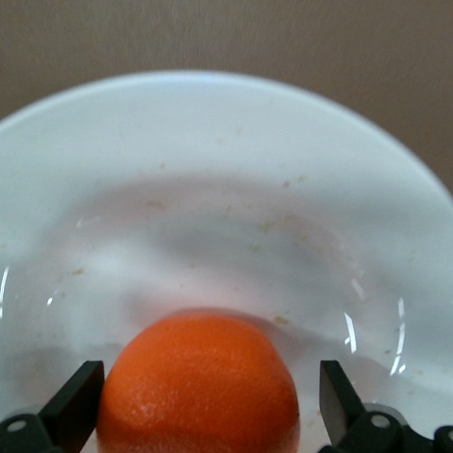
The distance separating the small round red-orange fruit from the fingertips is 0.05m.
